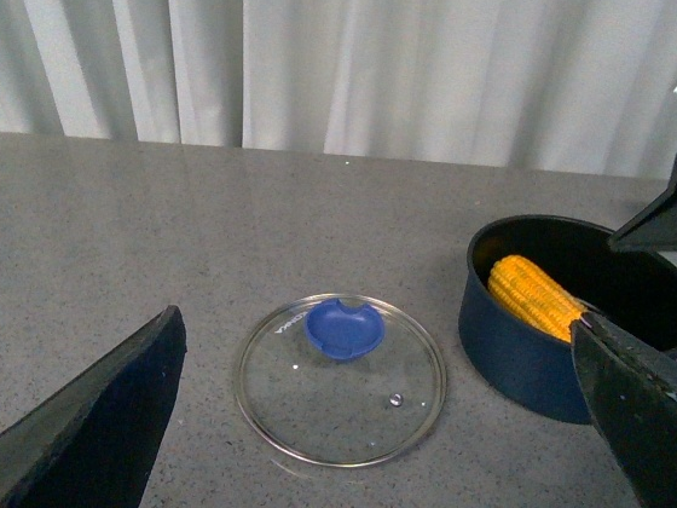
For alignment with the pot at (524, 351), the direction of travel is right.
Taken left-right from the claw, the corn at (537, 296) is located 0.160 m right.
The depth of the pot at (524, 351) is 0.339 m.
Measured in the wrist cam image, the pot at (524, 351)'s vertical distance from the end effector's aim line is 0.177 m down.
